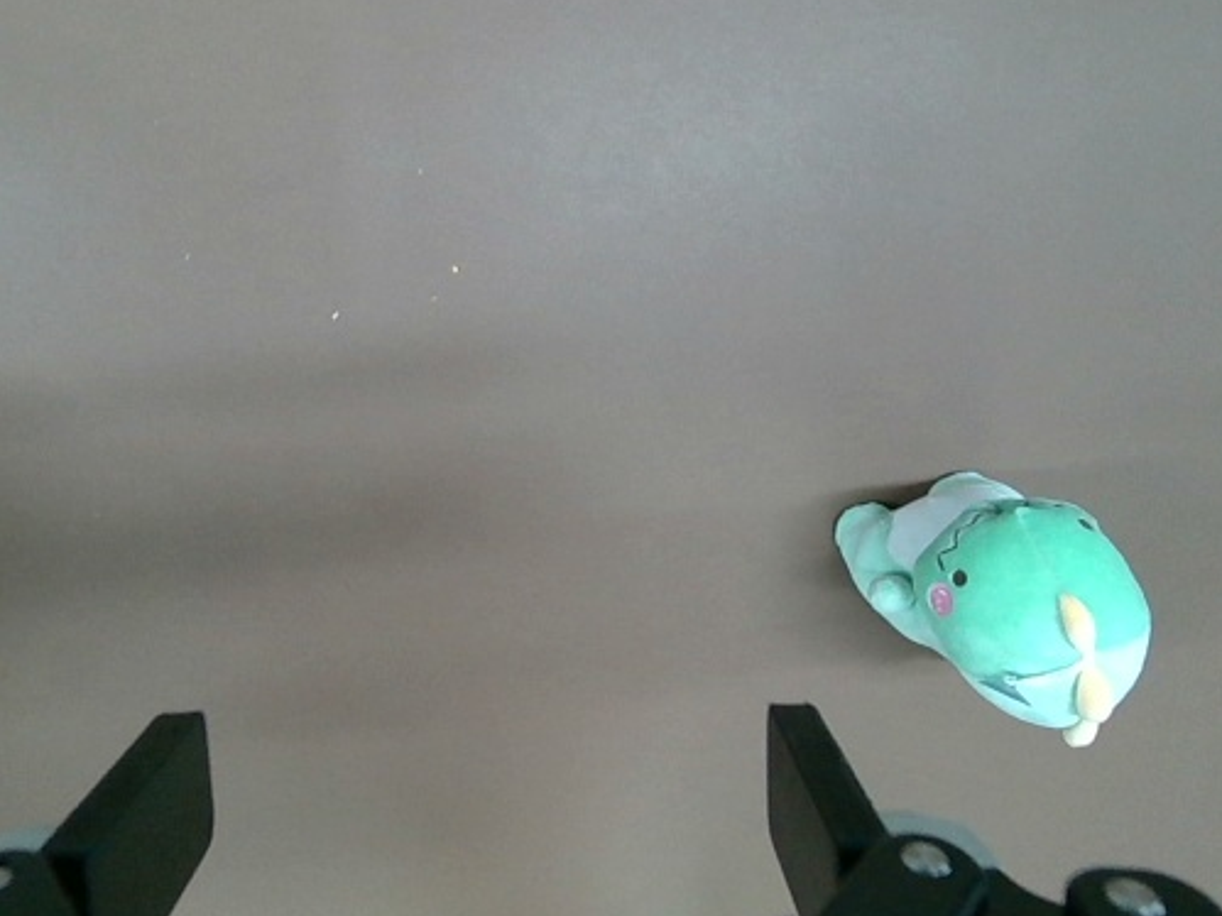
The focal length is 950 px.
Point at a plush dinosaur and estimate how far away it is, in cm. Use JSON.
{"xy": [1000, 579], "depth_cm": 44.5}
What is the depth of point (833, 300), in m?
0.590
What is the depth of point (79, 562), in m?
0.615
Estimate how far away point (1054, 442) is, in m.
0.604
